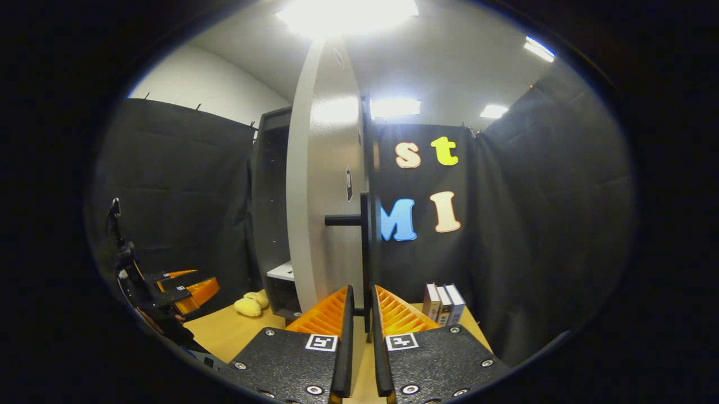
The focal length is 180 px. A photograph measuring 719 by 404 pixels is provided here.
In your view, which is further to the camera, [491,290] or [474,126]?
[474,126]

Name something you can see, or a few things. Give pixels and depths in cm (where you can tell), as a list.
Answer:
- door [320, 207]
- wooden table [224, 331]
- yellow soft toy [250, 304]: 56.6 cm

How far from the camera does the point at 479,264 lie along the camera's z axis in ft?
2.55

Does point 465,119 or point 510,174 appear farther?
point 465,119

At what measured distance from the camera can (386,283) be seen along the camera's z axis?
0.95m

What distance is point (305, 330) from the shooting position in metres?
0.07

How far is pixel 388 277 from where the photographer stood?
0.96m

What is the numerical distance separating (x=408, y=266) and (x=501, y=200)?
2.224 feet

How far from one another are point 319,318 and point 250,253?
3.580 ft

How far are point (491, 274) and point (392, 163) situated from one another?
963 millimetres

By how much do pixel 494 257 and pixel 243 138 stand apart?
1774 mm

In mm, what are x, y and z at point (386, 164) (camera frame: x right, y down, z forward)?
(168, -304, 1117)

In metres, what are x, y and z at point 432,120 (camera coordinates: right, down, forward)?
(1.189, -1.585, 2.442)

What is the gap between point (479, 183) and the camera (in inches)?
35.95

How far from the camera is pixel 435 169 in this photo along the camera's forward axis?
3.465ft

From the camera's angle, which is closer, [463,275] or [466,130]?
[463,275]

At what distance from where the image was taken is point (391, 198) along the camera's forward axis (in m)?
1.06

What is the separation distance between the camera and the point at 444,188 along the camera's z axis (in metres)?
1.01
